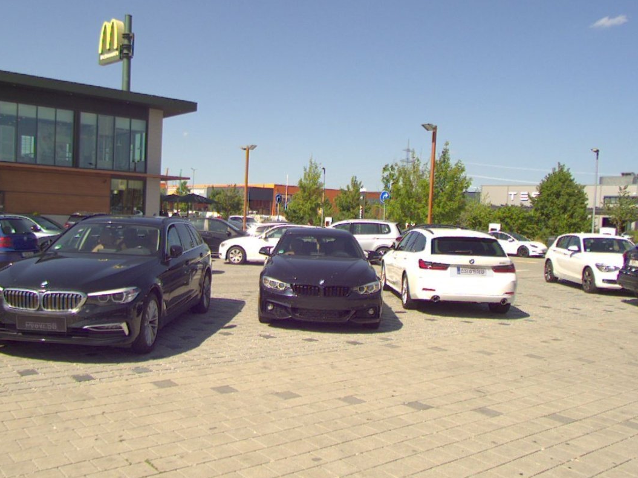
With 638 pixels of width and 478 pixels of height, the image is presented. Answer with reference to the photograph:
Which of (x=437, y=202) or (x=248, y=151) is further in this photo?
(x=248, y=151)

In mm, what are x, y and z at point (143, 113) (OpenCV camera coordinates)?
(-12469, -8637, 41497)

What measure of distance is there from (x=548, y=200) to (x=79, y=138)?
32.3 m

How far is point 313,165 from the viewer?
37141mm

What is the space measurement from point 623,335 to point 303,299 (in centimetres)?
481

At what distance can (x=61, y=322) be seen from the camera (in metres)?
5.76

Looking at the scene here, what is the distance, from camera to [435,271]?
1035 cm

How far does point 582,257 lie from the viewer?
16416mm

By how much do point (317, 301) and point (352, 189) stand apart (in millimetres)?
52292

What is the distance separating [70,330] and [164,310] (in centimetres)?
140

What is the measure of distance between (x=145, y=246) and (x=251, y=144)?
30169 millimetres

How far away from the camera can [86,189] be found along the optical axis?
1535 inches

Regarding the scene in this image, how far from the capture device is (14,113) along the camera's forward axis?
36.0m

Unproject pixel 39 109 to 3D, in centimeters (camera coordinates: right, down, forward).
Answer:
(-1827, -817, 3733)

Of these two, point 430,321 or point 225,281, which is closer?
point 430,321

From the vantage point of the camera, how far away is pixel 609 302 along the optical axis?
13530mm

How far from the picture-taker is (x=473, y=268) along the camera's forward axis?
33.9 feet

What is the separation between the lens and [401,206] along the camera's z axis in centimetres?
3070

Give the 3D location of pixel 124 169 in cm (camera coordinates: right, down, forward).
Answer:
(-1373, -472, 4100)

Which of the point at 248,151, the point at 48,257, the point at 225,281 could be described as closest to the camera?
the point at 48,257

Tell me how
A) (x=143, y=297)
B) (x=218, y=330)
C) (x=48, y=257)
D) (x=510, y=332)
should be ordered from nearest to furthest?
1. (x=143, y=297)
2. (x=48, y=257)
3. (x=218, y=330)
4. (x=510, y=332)

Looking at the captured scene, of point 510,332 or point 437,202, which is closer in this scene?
point 510,332

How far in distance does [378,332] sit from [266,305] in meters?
1.58
